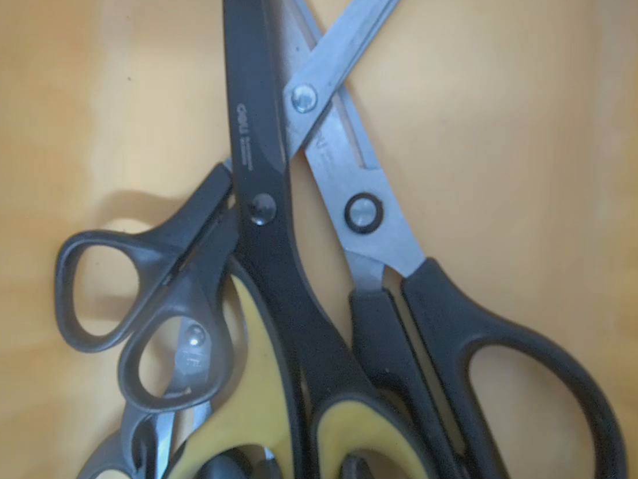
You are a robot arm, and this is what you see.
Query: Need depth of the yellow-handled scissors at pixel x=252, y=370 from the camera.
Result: 9.3 centimeters
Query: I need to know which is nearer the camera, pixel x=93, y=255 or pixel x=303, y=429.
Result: pixel x=303, y=429
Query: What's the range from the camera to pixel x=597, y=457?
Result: 10.0 centimeters
